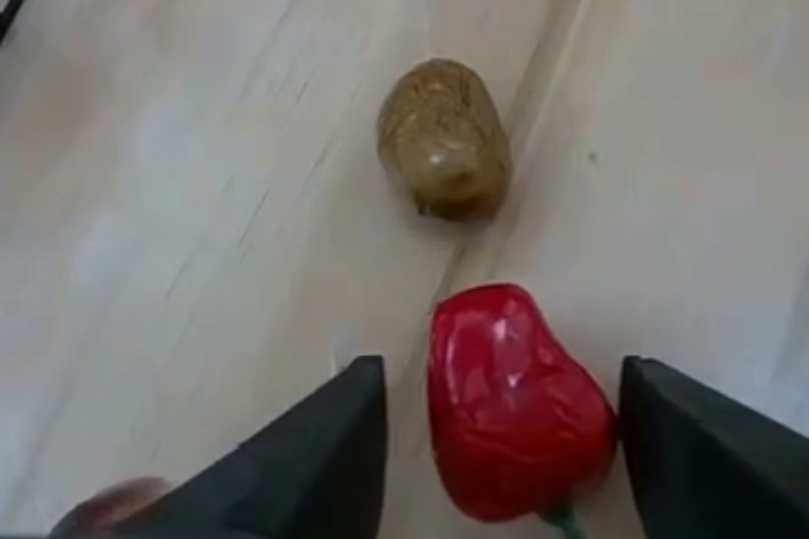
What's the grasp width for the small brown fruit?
For the small brown fruit, the width is 2.2 cm.
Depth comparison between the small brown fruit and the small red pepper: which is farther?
Of the small brown fruit and the small red pepper, the more distant from the viewpoint is the small brown fruit.
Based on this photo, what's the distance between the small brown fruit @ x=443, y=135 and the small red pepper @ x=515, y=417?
The distance from the small brown fruit to the small red pepper is 4.9 cm.
